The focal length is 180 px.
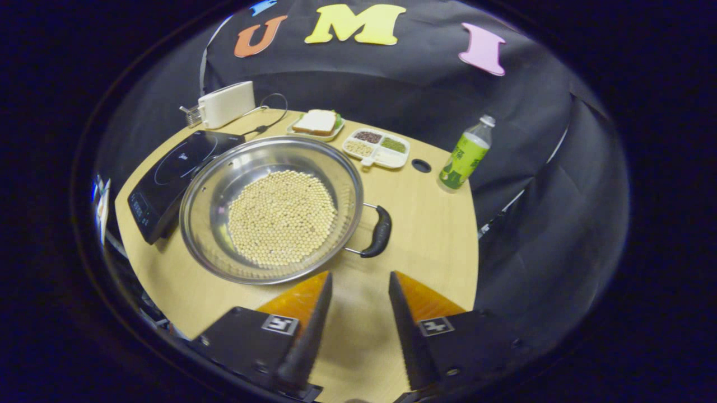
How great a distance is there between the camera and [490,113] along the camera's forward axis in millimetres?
439

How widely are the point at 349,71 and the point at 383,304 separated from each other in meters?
0.76

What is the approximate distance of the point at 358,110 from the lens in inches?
23.87

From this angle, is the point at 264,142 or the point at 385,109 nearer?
the point at 264,142

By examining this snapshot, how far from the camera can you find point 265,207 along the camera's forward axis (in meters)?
0.26

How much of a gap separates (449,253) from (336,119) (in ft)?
1.58

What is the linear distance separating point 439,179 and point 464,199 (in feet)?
0.27

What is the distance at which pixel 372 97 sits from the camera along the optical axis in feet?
1.81

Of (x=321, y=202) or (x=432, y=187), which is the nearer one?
(x=321, y=202)

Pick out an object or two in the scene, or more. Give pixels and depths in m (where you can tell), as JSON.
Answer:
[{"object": "green bottle", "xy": [466, 153], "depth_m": 0.292}, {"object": "pot", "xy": [269, 210], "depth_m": 0.259}, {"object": "wooden table", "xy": [432, 235], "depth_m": 0.299}, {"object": "cooktop", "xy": [179, 173]}, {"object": "toaster", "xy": [226, 103]}, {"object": "divided tray", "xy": [376, 149], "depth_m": 0.419}]

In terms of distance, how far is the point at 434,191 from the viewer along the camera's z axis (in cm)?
37.4

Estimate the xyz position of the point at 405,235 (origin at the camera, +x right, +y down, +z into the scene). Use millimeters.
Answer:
(76, 57, 292)

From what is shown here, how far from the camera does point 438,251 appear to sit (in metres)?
0.28

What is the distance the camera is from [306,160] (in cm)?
29.6

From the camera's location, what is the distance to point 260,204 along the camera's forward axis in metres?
0.26

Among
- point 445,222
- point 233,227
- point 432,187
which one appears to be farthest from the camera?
point 432,187

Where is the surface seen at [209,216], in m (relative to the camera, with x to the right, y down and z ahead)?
(-0.240, 0.020, 0.211)

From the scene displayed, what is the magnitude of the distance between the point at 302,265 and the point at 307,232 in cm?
6.1
